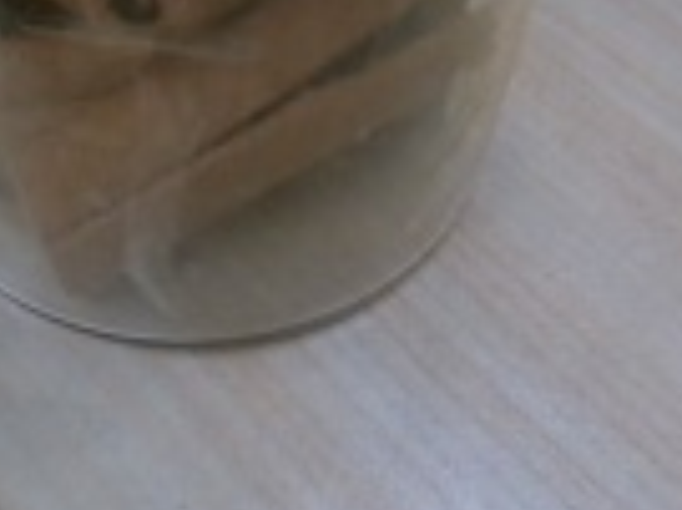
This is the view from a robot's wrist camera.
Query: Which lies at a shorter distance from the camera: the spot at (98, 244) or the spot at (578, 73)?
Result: spot at (98, 244)
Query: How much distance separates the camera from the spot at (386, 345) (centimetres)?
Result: 11.1
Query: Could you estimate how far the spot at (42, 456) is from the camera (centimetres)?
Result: 10.1
